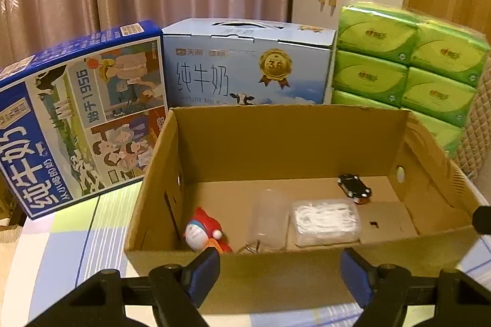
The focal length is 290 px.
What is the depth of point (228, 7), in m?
1.065
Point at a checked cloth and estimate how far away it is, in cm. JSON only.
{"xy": [107, 220], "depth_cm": 35.3}
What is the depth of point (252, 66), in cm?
37.4
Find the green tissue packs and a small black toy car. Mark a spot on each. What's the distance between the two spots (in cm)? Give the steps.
Green tissue packs: pixel (408, 54), depth ≈ 40.7 cm
Small black toy car: pixel (354, 187), depth ≈ 41.1 cm
Difference in the image plane ≈ 24.1 cm
Depth difference = 41.1 - 40.7 = 0.4 cm
Total distance = √(difference in the image plane² + depth difference²) = √(24.1² + 0.4²) = 24.1 cm
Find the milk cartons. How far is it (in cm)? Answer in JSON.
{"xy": [250, 62], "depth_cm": 36.9}
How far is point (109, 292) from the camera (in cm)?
7.3
